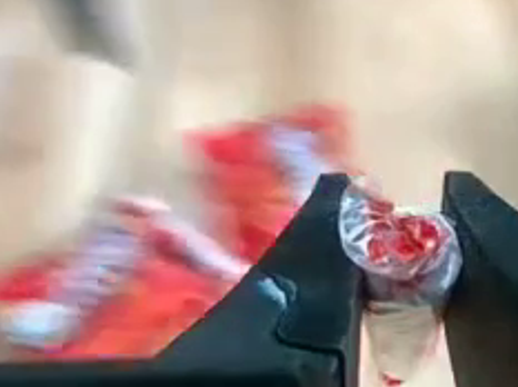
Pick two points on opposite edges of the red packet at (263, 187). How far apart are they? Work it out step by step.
Physical span ~ 6.5 cm
Endpoints: (208, 201), (348, 168)
Span in the image = sqrt((348 - 208)**2 + (201 - 168)**2) = 144 px
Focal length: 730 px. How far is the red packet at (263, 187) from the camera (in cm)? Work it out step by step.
Distance = focal length * physical span / span in the image = 730 * 6.5 / 144 = 33.0 cm
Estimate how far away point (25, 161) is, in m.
0.32
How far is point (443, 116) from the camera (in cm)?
36.8
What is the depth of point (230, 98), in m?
0.36
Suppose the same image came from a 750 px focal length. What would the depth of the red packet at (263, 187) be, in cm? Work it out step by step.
Distance = focal length * physical span / span in the image = 750 * 6.5 / 144 = 33.9 cm
